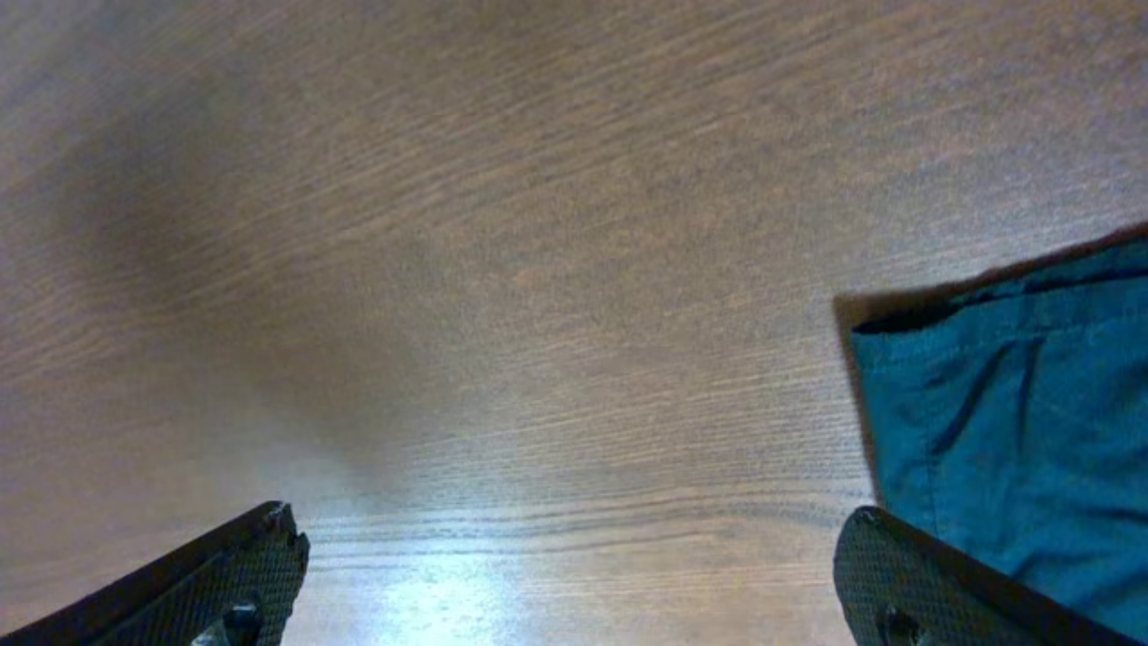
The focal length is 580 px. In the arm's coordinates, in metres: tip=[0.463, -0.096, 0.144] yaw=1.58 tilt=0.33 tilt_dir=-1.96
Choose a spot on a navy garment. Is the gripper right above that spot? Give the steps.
Navy garment: pixel (1007, 370)
Spot straight below the gripper: (685, 302)
Gap right in the picture ≈ 0.111 m
Gap up in the picture ≈ -0.012 m
Picture right, in the arm's axes = (cos(yaw), sin(yaw)) = (cos(1.58), sin(1.58)) = (-0.009, 1.000)
Picture up, in the arm's axes = (-sin(yaw), cos(yaw)) = (-1.000, -0.009)
Move = gap right * picture right + gap up * picture up = 0.111 * (-0.009, 1.000) + (-0.012) * (-1.000, -0.009) = (0.011, 0.111) m
New position = tip + move = (0.463, -0.096) + (0.011, 0.111) = (0.474, 0.015) m
Length of the move = sqrt(0.011^2 + 0.111^2) = 0.112 m
Lined up (within 0.02 m)? 0.112 >= 0.02, so no
